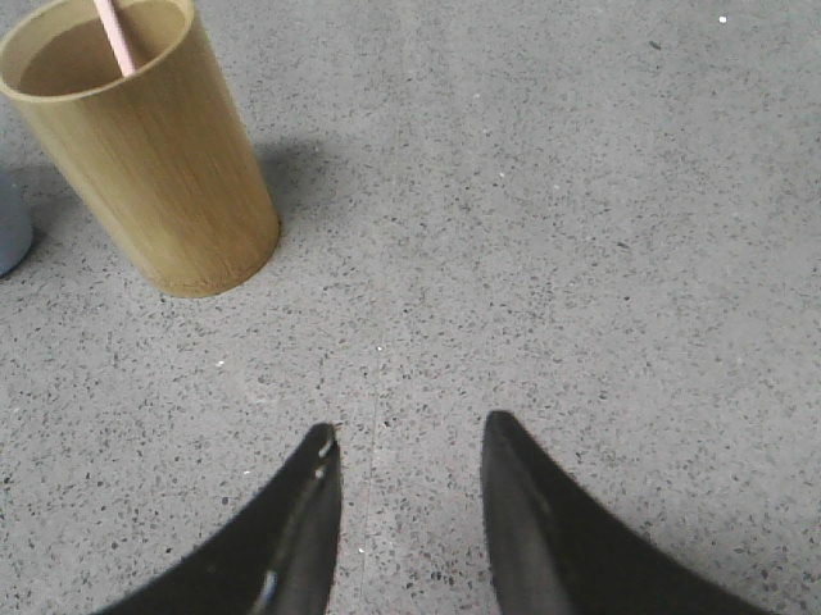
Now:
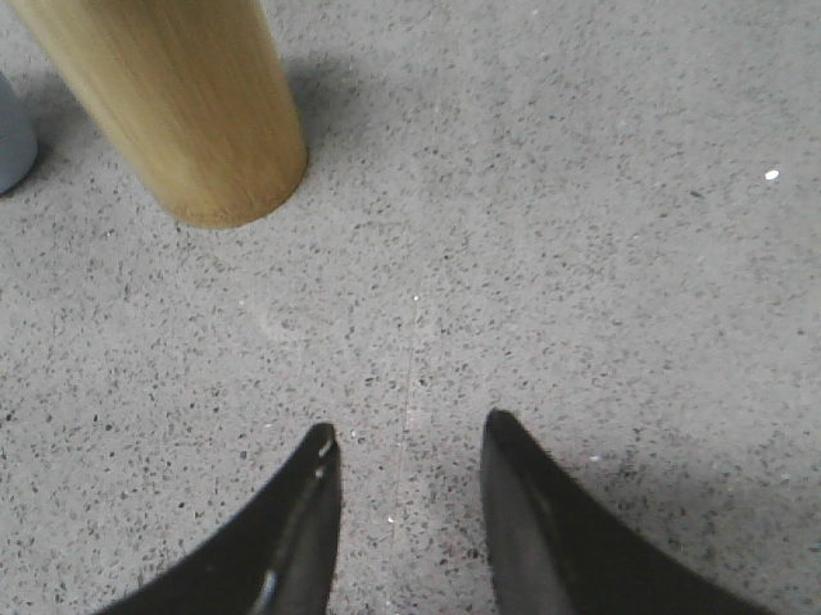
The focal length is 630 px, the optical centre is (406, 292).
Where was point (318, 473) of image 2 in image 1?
on the gripper
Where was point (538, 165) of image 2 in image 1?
[484, 227]
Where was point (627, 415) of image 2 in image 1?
[570, 441]
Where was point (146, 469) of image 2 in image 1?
[135, 519]
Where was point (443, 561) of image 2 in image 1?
[409, 585]
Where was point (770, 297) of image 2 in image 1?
[691, 331]
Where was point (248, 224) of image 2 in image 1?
[226, 292]
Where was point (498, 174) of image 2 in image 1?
[449, 236]
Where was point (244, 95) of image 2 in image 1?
[219, 179]
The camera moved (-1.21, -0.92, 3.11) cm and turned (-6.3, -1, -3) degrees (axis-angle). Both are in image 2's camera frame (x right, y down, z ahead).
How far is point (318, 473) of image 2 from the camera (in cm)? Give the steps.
Same point in image 1: it moves with the camera, so can't triangulate
Depth ≈ 9.2 cm
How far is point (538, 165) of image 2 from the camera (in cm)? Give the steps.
Same point in image 1: (484, 227)
Lens distortion: small
With the camera's turn undone = (484, 227) rotated by (6.3, 1, 3) degrees = (502, 160)
Disparity in x = 502 − 538 = -36 px
Pixels from centre = 502 − 406 = 96 px
Depth = (focal length × move right − pixels from centre × move ahead) / disparity = (630 × (-1.21) − 96 × 3.11) / (-36) = (-762.3 − 298.56) / (-36) = -1060.86 / (-36) = 29.5 cm
